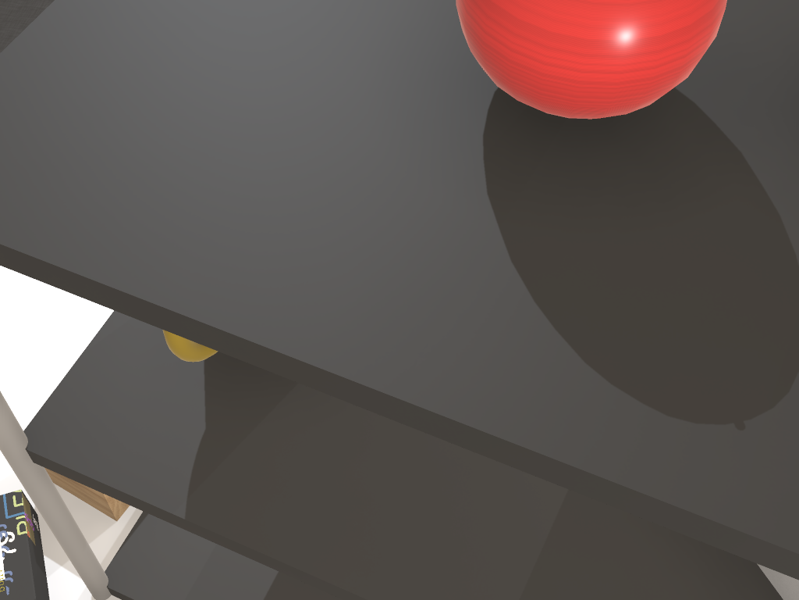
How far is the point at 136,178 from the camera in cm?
31.9

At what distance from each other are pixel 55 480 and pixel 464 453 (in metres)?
0.296

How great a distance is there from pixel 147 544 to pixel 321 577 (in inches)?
8.42

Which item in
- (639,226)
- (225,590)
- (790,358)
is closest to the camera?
(790,358)

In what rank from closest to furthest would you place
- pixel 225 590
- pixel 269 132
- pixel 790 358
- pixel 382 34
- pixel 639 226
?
pixel 790 358 → pixel 639 226 → pixel 269 132 → pixel 382 34 → pixel 225 590

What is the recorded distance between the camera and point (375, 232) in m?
0.307

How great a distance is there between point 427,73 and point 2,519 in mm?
380

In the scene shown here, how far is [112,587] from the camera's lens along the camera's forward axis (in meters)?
0.576

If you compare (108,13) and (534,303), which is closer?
(534,303)

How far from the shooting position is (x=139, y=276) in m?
0.296

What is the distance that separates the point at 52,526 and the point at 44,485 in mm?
40

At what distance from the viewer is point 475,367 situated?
0.917ft

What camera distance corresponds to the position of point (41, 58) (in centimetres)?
35.1

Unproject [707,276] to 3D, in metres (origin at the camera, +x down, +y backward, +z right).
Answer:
(-0.007, -0.299, 0.090)

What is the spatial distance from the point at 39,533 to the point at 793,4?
490 mm

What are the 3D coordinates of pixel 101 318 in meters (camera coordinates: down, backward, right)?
(0.013, -0.700, -0.204)

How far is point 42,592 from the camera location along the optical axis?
22.37 inches

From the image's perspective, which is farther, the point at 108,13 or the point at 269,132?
the point at 108,13

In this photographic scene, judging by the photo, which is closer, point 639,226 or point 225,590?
point 639,226

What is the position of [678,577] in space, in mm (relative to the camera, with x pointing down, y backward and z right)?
(112, -414, 113)

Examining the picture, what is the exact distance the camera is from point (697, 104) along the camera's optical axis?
34.2cm

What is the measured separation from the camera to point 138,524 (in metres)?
0.598

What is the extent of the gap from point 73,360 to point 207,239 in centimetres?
41.1
